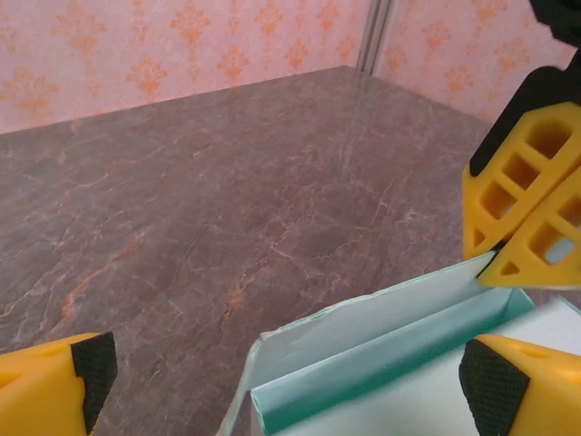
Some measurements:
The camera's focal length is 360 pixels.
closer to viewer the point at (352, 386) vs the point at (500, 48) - the point at (352, 386)
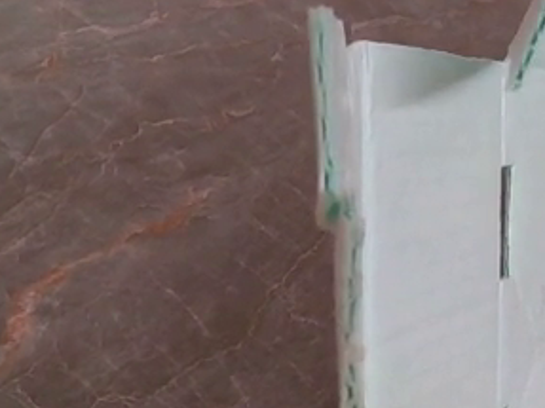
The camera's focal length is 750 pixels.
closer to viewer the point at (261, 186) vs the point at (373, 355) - the point at (373, 355)
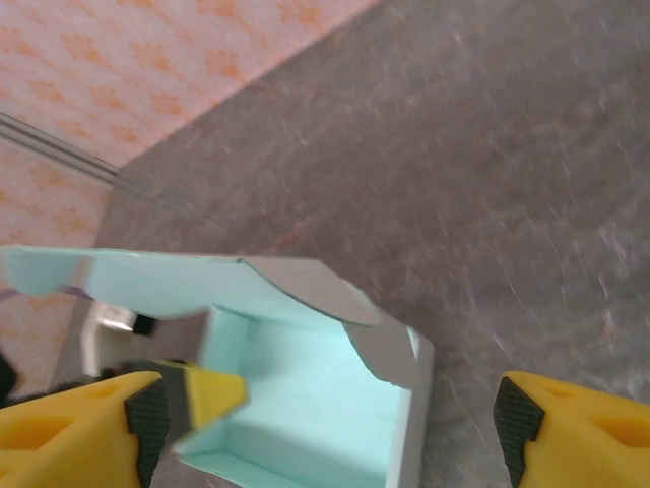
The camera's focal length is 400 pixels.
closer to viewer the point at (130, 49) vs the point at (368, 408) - the point at (368, 408)
